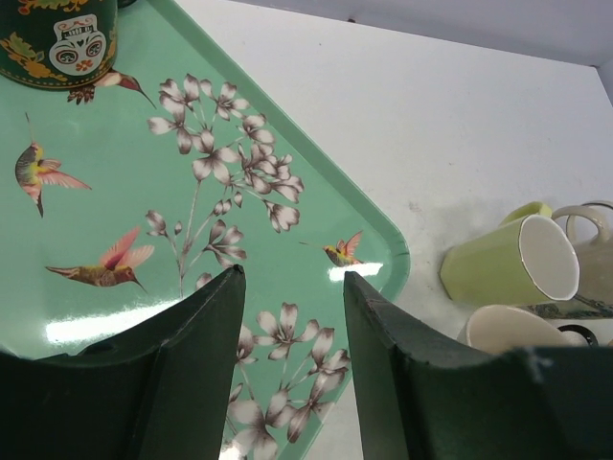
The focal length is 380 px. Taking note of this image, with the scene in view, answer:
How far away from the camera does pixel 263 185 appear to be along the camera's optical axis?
0.36m

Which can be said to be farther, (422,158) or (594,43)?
(594,43)

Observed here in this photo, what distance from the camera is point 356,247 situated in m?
0.39

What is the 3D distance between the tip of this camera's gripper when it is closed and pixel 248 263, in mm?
187

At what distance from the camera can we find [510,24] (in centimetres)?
59.1

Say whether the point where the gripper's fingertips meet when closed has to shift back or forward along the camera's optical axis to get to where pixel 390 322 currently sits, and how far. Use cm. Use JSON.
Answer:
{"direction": "back", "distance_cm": 5.9}

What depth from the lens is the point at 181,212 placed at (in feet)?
1.04

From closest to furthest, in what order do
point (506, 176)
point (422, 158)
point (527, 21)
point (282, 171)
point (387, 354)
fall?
point (387, 354)
point (282, 171)
point (422, 158)
point (506, 176)
point (527, 21)

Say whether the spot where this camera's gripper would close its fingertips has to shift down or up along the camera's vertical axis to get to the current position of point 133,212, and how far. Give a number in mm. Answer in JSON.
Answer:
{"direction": "up", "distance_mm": 35}

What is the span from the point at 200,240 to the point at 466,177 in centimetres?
36.4

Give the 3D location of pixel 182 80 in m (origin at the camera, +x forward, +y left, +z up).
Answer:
(0.353, 0.115, 0.145)

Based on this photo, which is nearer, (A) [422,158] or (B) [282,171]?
(B) [282,171]

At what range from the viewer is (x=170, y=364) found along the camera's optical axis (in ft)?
0.24

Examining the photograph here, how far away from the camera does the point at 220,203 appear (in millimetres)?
335

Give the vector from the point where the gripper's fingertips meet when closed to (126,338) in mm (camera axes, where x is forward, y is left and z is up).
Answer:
(-69, 33, -5)

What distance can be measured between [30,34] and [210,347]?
267 millimetres

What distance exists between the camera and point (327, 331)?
34.7cm

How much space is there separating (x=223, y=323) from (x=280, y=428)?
22.9 centimetres

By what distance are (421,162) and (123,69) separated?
0.34 meters

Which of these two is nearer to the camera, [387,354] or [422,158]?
[387,354]

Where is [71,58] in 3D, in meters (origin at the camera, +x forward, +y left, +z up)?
(0.275, 0.172, 0.129)

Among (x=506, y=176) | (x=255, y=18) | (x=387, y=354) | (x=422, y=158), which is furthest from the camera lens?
(x=506, y=176)

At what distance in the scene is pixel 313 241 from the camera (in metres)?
0.37

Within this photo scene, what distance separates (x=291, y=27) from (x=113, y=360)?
46.1 centimetres

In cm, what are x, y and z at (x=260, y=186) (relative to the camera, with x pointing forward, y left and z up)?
(35.7, 4.2, 4.5)

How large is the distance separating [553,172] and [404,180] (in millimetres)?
317

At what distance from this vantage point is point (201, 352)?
0.09 metres
